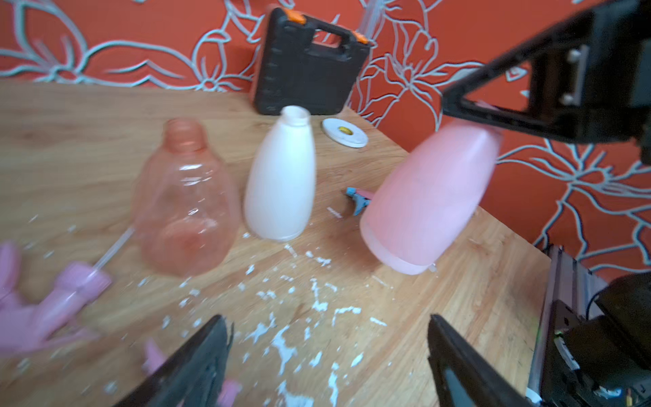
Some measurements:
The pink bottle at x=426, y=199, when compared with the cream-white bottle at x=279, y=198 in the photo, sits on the right.
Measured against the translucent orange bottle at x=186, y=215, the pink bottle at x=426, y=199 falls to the right in the image.
